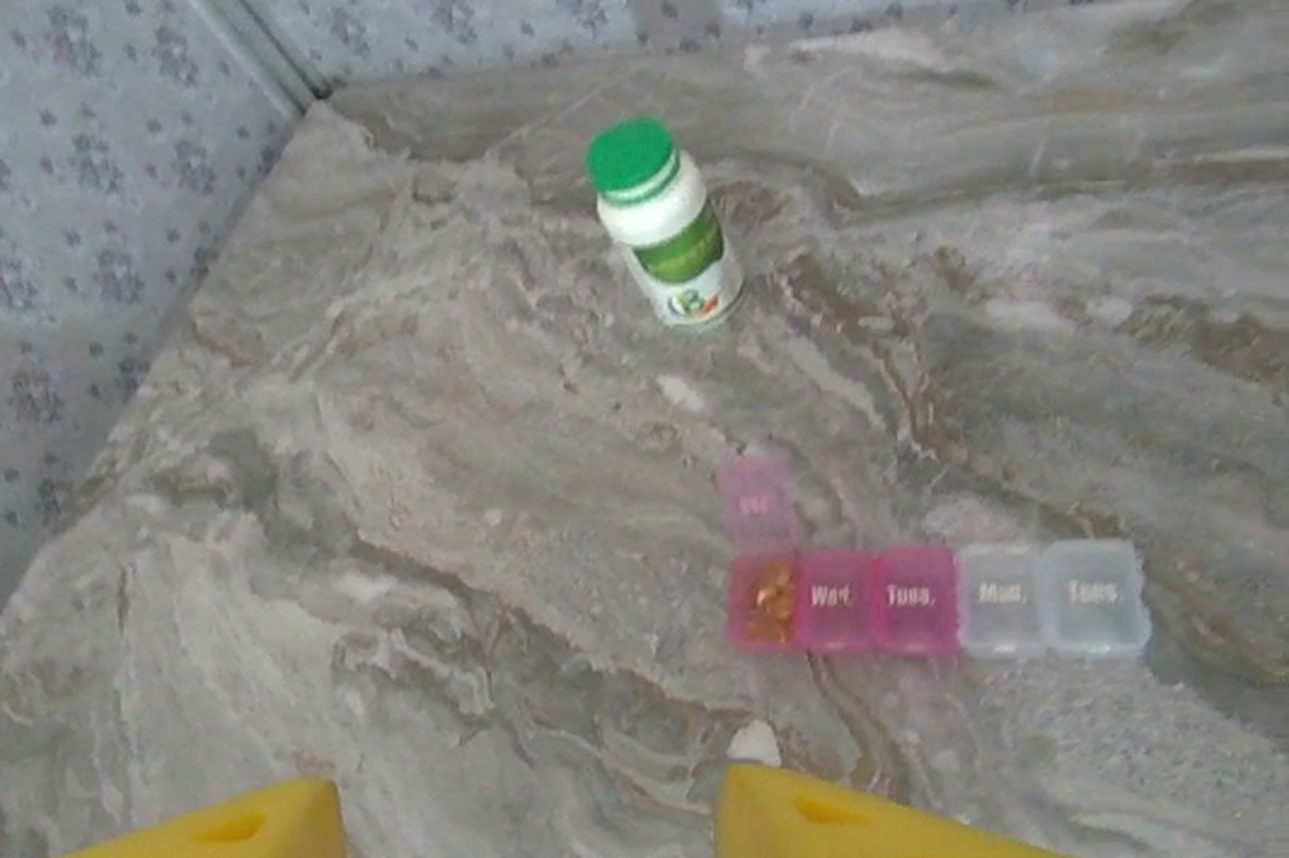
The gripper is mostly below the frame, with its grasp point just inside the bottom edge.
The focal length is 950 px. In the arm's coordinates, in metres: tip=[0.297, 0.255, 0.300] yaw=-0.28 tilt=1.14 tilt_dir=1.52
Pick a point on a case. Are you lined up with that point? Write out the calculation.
Case: pixel (939, 598)
Spot straight below the gripper: below the image
Offset right in the image ≈ 0.040 m
Offset up in the image ≈ 0.137 m
Image right, in the arm's axes = (cos(yaw), sin(yaw)) = (cos(-0.28), sin(-0.28)) = (0.961, -0.276)
Image up, in the arm's axes = (-sin(yaw), cos(yaw)) = (0.276, 0.961)
Move = offset right × image right + offset up × image up = 0.040 × (0.961, -0.276) + 0.137 × (0.276, 0.961) = (0.076, 0.121) m
Goal = tip + move = (0.297, 0.255) + (0.076, 0.121) = (0.373, 0.376) m
Length of the move = √(0.076² + 0.121²) = 0.143 m
Lined up (within 0.02 m)? 0.143 ≥ 0.02, so no
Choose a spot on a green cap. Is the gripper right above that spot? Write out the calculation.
Green cap: pixel (632, 153)
Spot straight below the gripper: below the image
Offset right in the image ≈ -0.025 m
Offset up in the image ≈ 0.330 m
Image right, in the arm's axes = (cos(yaw), sin(yaw)) = (cos(-0.28), sin(-0.28)) = (0.961, -0.276)
Image up, in the arm's axes = (-sin(yaw), cos(yaw)) = (0.276, 0.961)
Move = offset right × image right + offset up × image up = -0.025 × (0.961, -0.276) + 0.330 × (0.276, 0.961) = (0.067, 0.324) m
Goal = tip + move = (0.297, 0.255) + (0.067, 0.324) = (0.364, 0.579) m
Length of the move = √(0.067² + 0.324²) = 0.331 m
Lined up (within 0.02 m)? 0.331 ≥ 0.02, so no
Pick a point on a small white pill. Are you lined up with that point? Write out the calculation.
Small white pill: pixel (753, 740)
Spot straight below the gripper: below the image
Offset right in the image ≈ -0.042 m
Offset up in the image ≈ 0.107 m
Image right, in the arm's axes = (cos(yaw), sin(yaw)) = (cos(-0.28), sin(-0.28)) = (0.961, -0.276)
Image up, in the arm's axes = (-sin(yaw), cos(yaw)) = (0.276, 0.961)
Move = offset right × image right + offset up × image up = -0.042 × (0.961, -0.276) + 0.107 × (0.276, 0.961) = (-0.011, 0.114) m
Goal = tip + move = (0.297, 0.255) + (-0.011, 0.114) = (0.286, 0.369) m
Length of the move = √((-0.011)² + 0.114²) = 0.115 m
Lined up (within 0.02 m)? 0.115 ≥ 0.02, so no
